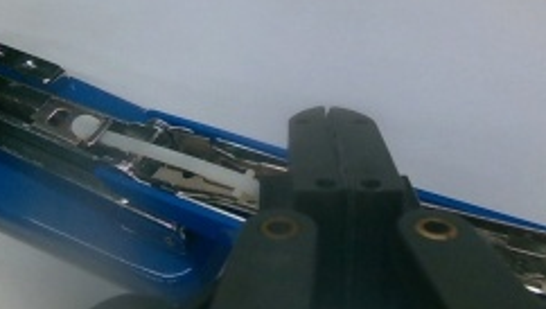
### Report the depth value at the stapler at x=64, y=177. I need it in cm. Roughly is fine.
From the lens, the stapler at x=64, y=177 is about 14 cm away.

### Need the closer of pixel x=213, y=188 and pixel x=71, y=48 to the camera.
Looking at pixel x=213, y=188 and pixel x=71, y=48, what sits nearer the lens is pixel x=213, y=188.

### Which has the larger distance to the camera, pixel x=14, y=170 or pixel x=294, y=73?
Of pixel x=14, y=170 and pixel x=294, y=73, the more distant from the viewpoint is pixel x=294, y=73.

### Pixel x=450, y=28 is how far from the camera in cm? Roughly is fine.
Pixel x=450, y=28 sits 21 cm from the camera.

### From where this photo was taken, how far away is pixel x=165, y=57 in cm? Roughly is fine.
Measured from the camera, pixel x=165, y=57 is 20 cm away.

### So how far away from us is pixel x=206, y=129 in this picture in cm? Roughly is fine.
In camera coordinates, pixel x=206, y=129 has a depth of 13 cm.

